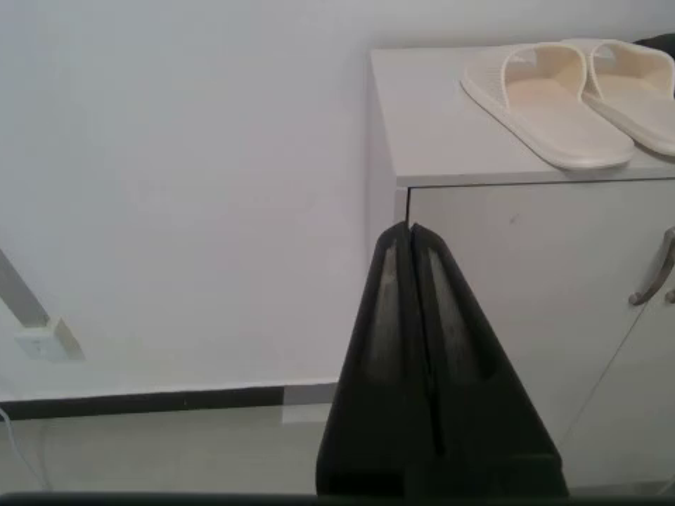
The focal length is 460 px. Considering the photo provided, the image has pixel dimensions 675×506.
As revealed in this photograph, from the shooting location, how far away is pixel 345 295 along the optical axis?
2.861 ft

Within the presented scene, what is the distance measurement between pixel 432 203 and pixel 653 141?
19.6cm

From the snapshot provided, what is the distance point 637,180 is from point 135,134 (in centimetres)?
61.5

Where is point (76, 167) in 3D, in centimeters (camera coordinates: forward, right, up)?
(68.7, -37.5, 12.3)

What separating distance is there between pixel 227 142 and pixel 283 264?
0.792ft

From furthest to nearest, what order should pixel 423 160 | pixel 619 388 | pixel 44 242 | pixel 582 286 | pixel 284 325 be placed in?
pixel 284 325, pixel 44 242, pixel 619 388, pixel 582 286, pixel 423 160

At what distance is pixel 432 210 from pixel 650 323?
0.33 metres

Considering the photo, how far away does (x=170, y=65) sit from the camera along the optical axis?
0.60 metres

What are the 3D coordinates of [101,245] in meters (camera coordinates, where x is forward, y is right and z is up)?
(0.777, -0.385, 0.013)

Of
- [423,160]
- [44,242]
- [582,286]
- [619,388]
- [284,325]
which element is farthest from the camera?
[284,325]

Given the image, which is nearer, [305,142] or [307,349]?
[305,142]

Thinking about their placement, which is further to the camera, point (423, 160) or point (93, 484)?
point (93, 484)

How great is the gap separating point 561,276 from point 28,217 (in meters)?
0.76

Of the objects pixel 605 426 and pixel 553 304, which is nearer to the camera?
pixel 553 304

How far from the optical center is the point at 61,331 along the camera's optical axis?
0.89m

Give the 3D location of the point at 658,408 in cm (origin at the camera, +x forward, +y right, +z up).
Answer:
(63.3, 47.3, -22.9)

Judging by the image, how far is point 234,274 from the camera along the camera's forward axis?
2.724 feet

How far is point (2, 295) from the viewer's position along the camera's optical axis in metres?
0.81

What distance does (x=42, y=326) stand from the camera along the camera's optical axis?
0.88 meters

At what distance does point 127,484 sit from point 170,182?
64.0cm

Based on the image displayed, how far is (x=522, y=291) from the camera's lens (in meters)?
0.45

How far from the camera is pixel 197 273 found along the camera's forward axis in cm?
82.5

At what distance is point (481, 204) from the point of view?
0.37m
